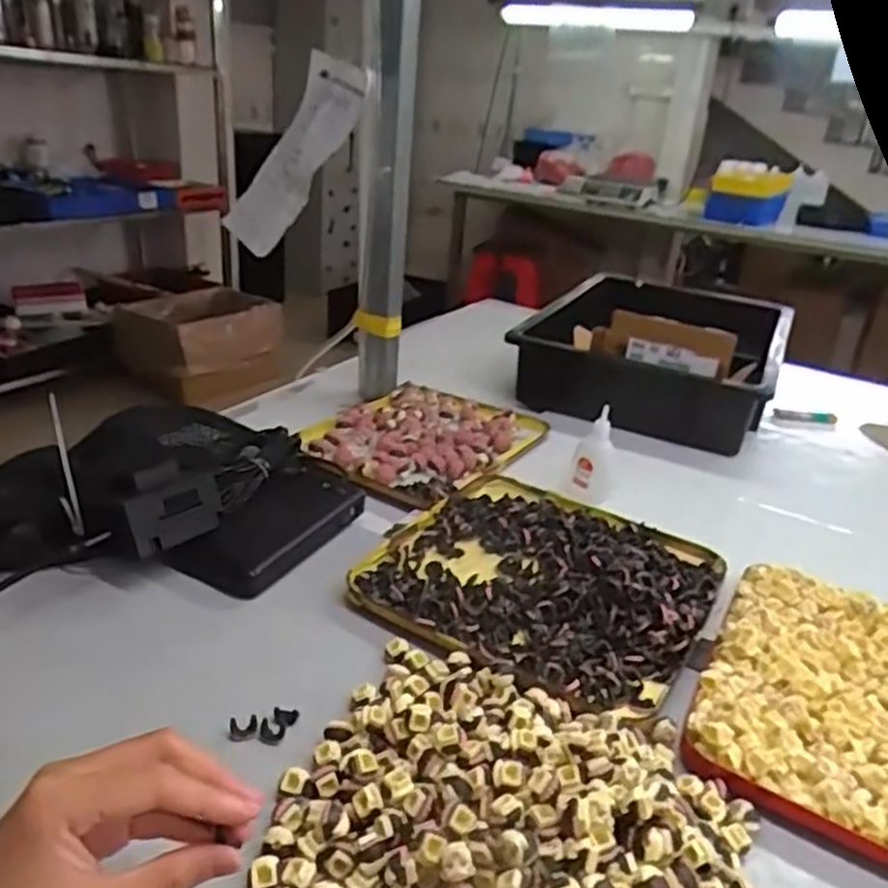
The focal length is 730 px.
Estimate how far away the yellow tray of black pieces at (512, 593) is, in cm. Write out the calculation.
Edges: (387, 533), (685, 663)
Physical size ≈ 25.9 cm
Apparent size = √((685 - 387)² + (663 - 533)²) = 325 px
Depth = focal length · physical size / apparent size = 730 · 25.9 / 325 = 58.2 cm
